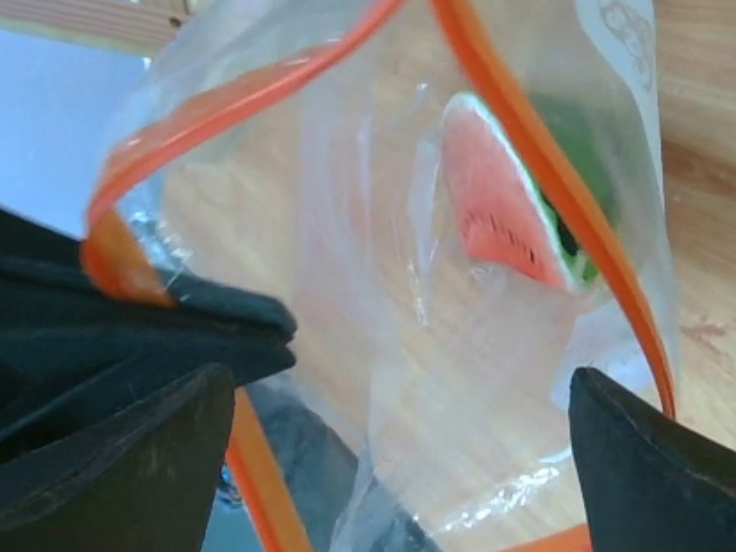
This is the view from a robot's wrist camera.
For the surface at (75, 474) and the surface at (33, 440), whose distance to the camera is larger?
the surface at (33, 440)
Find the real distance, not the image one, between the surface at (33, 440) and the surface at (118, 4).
~534 mm
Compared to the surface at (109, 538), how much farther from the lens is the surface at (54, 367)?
~73 mm
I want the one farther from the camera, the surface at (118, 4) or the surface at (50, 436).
the surface at (118, 4)
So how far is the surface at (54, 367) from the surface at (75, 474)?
~87 mm
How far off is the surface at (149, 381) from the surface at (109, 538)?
~85 mm
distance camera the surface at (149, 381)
~178 mm
